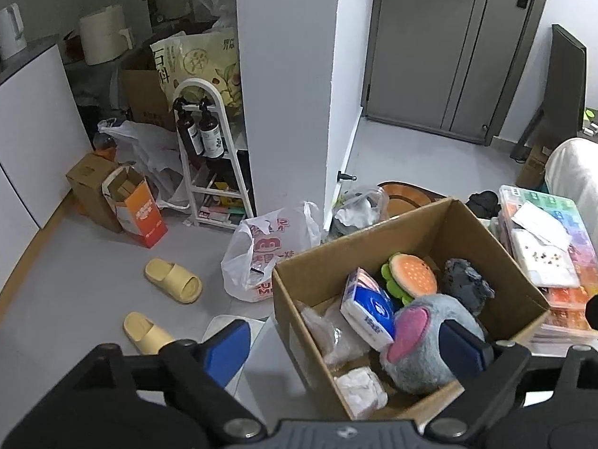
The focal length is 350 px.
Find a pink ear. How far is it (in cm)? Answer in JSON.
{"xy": [410, 333], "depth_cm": 28.2}
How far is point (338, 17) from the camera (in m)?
0.69
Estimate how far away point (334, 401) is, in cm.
23.4
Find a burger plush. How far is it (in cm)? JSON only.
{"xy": [411, 275], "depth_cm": 34.6}
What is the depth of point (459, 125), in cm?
182.9
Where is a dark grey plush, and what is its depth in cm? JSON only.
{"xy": [466, 285], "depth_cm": 34.7}
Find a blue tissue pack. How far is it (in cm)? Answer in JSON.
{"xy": [369, 309], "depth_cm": 28.5}
